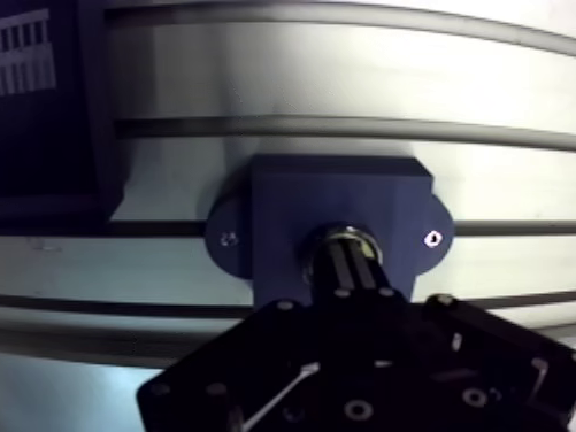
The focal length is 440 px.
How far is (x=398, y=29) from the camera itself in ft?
0.561

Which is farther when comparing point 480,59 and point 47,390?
point 47,390

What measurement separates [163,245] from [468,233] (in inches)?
6.14

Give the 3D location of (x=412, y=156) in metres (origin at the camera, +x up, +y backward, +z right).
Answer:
(0.027, -0.196, 0.057)

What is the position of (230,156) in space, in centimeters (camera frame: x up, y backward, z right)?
(2.6, -19.3, -2.5)

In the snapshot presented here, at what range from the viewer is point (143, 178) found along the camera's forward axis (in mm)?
196

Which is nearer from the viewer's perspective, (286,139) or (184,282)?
(286,139)

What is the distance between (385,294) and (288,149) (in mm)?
83

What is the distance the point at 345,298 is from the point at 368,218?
5.6 cm

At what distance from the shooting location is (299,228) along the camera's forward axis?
0.182 m

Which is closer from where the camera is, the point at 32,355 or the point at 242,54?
the point at 242,54

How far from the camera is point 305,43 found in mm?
173

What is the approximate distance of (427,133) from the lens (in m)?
0.196

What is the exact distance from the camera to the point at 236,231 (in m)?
0.196

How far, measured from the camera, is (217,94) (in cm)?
18.0

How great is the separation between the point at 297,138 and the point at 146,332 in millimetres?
138

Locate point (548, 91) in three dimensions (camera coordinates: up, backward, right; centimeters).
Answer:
(6.1, -18.3, 12.9)

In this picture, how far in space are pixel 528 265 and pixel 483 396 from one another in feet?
0.576

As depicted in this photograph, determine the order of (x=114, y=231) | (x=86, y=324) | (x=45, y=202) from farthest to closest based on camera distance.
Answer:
(x=86, y=324) > (x=114, y=231) > (x=45, y=202)

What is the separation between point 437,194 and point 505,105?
0.056 meters

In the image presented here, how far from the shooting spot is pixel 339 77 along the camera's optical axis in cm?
18.0

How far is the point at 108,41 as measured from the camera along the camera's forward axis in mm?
166

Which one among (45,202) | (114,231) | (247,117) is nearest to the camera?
(45,202)
